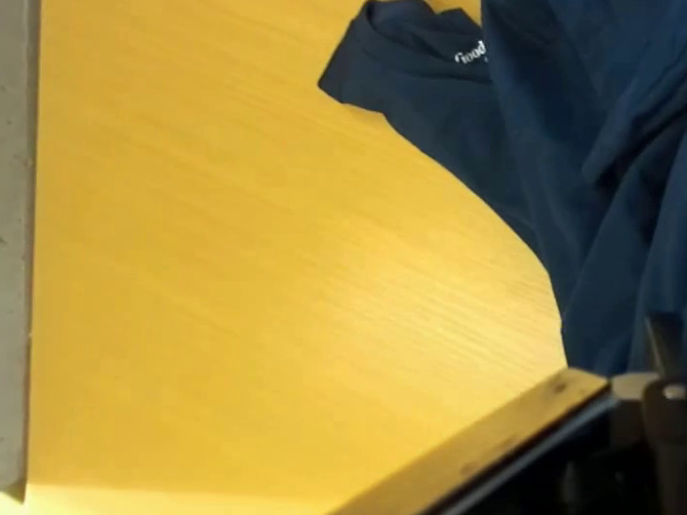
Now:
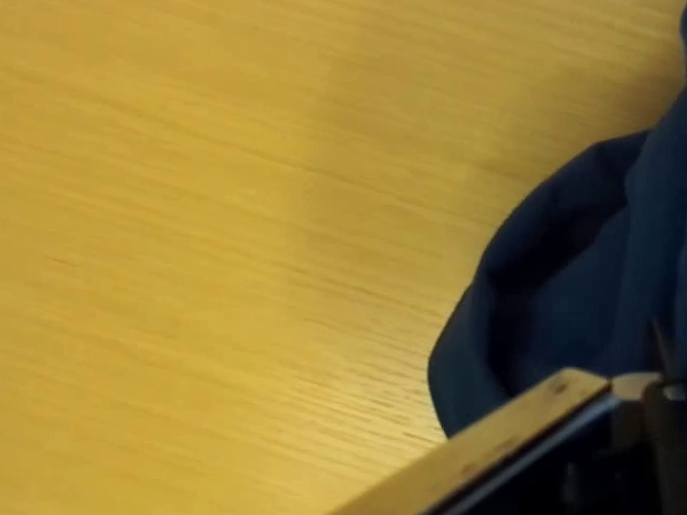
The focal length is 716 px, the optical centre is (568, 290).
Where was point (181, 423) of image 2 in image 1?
[200, 208]
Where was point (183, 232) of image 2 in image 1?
[203, 69]
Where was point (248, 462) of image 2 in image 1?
[242, 240]
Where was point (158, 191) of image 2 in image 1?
[188, 39]
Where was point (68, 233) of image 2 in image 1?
[133, 66]
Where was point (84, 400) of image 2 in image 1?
[141, 186]
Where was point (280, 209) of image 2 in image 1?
[263, 56]
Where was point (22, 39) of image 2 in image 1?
out of view
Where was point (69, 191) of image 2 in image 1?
[134, 36]
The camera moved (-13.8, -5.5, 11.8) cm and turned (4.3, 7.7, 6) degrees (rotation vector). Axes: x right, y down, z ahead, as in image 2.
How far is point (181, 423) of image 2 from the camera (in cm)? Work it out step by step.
Match in image 1: (200, 208)
Lens distortion: small
Corrected for the turn = (200, 208) rotated by (-4.3, -7.7, -6) degrees = (66, 305)
Parallax in y = 305 - 423 = -118 px
Pixels from centre = 305 - 290 = 15 px
Depth = (focal length · move down - pixels from centre · move ahead) / parallax = (716 · (-5.5) - 15 · 11.8) / (-118) = (-3938 - 177) / (-118) = -4115 / (-118) = 34.9 cm
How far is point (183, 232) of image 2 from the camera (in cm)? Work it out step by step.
Match in image 1: (203, 69)
Lens distortion: small
Corrected for the turn = (203, 69) rotated by (-4.3, -7.7, -6) degrees = (60, 157)
Parallax in x = 60 - 183 = -123 px
Pixels from centre = 60 - 568 = -508 px
Depth = (focal length · move right - pixels from centre · move ahead) / parallax = (716 · (-13.8) - (-508) · 11.8) / (-123) = (-9880.8 - (-5994.4)) / (-123) = -3886.4 / (-123) = 31.6 cm
